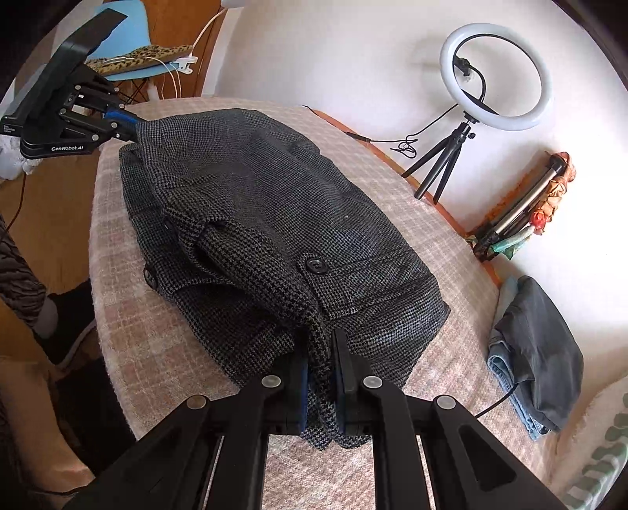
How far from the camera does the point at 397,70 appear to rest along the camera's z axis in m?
0.46

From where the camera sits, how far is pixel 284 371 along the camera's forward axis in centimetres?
8.4

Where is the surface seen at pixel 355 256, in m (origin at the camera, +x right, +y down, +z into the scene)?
(0.034, -0.013, 0.211)

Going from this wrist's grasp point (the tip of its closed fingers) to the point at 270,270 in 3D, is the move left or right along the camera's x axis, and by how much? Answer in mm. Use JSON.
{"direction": "left", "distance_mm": 24}

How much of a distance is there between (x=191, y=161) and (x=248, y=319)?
0.15 meters

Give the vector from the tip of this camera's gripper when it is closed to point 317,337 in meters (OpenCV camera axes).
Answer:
(-0.001, -0.007, -0.024)

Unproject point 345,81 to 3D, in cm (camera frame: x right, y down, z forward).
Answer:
(9.1, -60.6, 59.2)

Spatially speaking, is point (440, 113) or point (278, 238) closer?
point (278, 238)

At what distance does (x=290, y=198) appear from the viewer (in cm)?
23.6

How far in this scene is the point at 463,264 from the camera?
37.8cm

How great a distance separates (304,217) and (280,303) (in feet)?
0.43

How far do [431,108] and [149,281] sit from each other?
656mm

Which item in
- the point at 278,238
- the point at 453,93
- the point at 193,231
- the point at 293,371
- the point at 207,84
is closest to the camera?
the point at 293,371

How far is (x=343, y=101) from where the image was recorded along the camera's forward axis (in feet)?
2.06

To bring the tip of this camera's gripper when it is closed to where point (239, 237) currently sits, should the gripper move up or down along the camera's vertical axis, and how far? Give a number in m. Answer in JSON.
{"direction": "up", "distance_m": 0.054}

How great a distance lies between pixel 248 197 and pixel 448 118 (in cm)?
53.1

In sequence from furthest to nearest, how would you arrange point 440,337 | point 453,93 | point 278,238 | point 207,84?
point 207,84 → point 453,93 → point 440,337 → point 278,238

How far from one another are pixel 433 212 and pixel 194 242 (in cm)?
46.2

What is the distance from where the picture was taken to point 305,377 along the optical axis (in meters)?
0.08

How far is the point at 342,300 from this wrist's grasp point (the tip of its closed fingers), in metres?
0.05

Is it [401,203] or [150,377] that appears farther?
[401,203]

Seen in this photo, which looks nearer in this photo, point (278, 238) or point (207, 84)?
point (278, 238)

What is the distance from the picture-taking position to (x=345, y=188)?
0.944ft

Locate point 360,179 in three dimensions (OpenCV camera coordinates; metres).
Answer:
(0.075, -0.159, 0.392)

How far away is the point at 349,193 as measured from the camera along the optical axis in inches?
11.15

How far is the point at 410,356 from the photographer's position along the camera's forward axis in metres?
0.17
